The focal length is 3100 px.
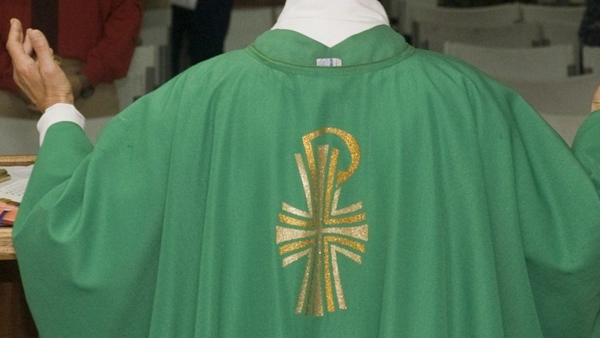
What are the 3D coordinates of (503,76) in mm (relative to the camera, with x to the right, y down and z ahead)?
(757, -344, 11557)

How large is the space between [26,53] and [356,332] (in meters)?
1.00

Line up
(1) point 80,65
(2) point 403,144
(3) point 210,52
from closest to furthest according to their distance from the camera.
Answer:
(2) point 403,144, (1) point 80,65, (3) point 210,52

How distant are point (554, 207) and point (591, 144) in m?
0.37

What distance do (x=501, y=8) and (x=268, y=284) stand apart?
983cm

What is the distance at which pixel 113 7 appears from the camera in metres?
10.0

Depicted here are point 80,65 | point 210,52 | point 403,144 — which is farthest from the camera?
point 210,52

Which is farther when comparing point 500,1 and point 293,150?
point 500,1

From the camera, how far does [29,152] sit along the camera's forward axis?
891cm

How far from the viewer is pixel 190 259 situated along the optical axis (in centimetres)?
475

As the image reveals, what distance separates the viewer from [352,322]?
15.4 feet

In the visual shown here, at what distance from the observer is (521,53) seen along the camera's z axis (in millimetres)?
11968

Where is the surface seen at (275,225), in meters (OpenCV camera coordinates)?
(-0.04, 0.09, 4.71)

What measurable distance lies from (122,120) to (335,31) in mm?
354

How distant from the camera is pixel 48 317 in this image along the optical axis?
4.92 meters

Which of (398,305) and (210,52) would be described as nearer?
(398,305)

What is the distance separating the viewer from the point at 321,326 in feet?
15.5

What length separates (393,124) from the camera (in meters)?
4.69

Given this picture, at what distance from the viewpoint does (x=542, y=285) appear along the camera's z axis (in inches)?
193

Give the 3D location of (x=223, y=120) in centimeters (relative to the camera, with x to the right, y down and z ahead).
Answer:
(-12, -7, 470)

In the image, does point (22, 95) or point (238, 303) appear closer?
point (238, 303)

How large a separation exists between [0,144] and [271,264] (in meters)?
4.18

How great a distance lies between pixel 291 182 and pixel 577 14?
10777 mm
